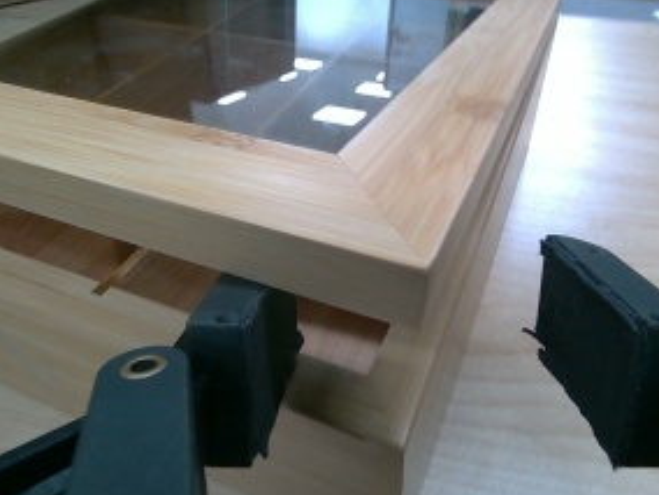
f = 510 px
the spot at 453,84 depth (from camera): 119 millimeters
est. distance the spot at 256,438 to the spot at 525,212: 206 millimeters
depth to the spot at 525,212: 243 millimeters
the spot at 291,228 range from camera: 68 millimeters
